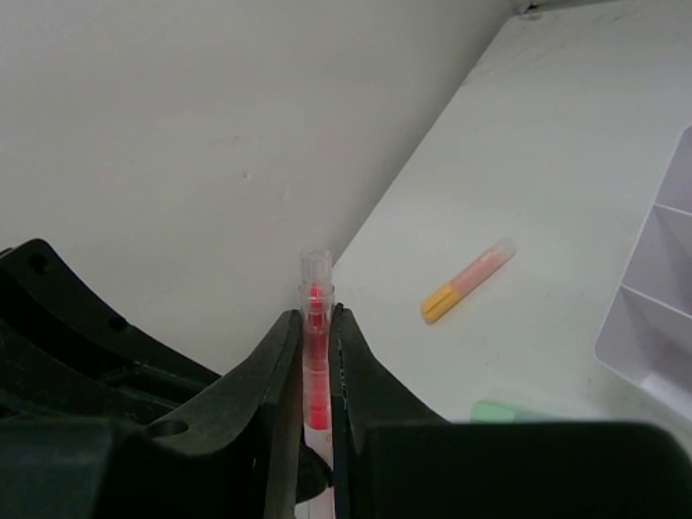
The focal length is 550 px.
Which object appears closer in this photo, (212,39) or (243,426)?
(243,426)

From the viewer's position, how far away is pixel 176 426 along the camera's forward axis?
73 mm

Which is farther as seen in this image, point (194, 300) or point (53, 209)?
point (194, 300)

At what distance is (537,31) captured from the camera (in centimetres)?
73.0

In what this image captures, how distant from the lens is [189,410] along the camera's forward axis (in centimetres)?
8.1

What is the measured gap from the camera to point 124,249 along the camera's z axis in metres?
0.67

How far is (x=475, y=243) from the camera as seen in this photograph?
60.1cm

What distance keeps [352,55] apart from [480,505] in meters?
0.77

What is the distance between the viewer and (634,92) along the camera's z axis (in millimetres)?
552

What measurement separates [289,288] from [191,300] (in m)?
0.14

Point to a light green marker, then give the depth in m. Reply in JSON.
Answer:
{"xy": [511, 410], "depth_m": 0.454}

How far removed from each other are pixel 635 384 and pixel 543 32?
538mm

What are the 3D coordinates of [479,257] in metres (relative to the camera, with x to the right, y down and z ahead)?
(0.137, -0.002, 0.568)

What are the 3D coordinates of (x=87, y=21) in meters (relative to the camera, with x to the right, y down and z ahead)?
(-0.284, -0.261, 0.592)

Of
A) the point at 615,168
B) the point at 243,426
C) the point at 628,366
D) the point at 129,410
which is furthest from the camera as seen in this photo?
the point at 615,168

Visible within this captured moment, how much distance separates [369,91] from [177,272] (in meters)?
0.36

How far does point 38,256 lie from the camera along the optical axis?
17.8 cm

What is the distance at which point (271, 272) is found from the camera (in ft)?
2.53
